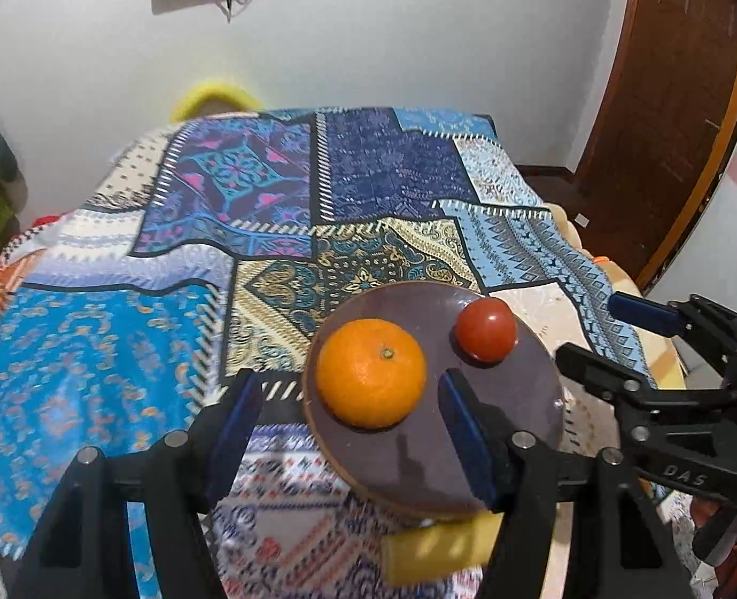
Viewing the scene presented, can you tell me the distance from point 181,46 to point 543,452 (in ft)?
4.147

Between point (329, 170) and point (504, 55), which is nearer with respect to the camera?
point (329, 170)

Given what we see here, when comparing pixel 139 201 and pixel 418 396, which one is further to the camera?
pixel 139 201

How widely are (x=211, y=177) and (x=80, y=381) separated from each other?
259 millimetres

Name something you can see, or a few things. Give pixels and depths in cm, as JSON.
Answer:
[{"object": "plate", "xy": [538, 389], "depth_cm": 22.8}]

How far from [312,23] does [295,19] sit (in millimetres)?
64

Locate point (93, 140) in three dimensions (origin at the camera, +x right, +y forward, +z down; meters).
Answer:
(-1.003, 0.780, -0.582)

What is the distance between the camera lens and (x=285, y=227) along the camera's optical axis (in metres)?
0.332

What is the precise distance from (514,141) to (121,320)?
75.51 inches

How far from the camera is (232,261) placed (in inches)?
11.14

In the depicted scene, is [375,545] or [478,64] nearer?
[375,545]

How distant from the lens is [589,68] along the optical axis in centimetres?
125.6

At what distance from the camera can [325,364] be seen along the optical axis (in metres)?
0.190

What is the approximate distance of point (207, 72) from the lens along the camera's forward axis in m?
0.825

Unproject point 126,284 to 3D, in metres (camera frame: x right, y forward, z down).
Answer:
(-0.215, 0.236, -0.012)

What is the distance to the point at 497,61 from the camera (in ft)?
3.733

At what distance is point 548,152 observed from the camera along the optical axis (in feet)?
5.597

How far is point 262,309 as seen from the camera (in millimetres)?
259
